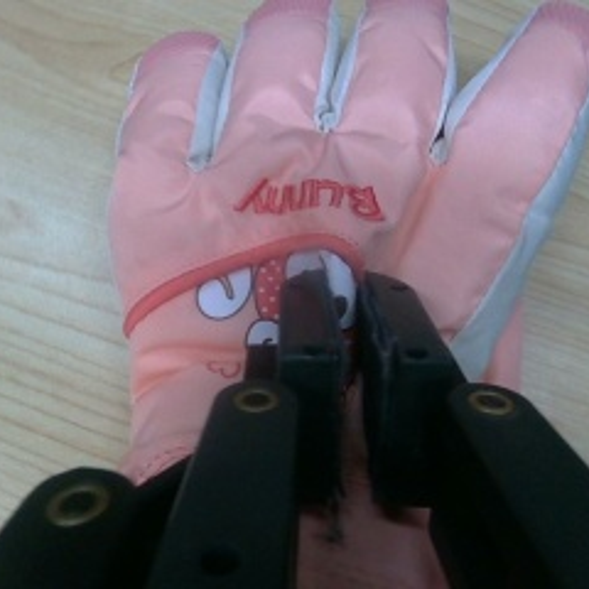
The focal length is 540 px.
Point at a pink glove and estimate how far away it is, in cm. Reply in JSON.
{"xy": [310, 158], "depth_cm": 11.7}
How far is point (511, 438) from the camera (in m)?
0.06
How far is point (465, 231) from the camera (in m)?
0.11
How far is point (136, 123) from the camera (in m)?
0.13
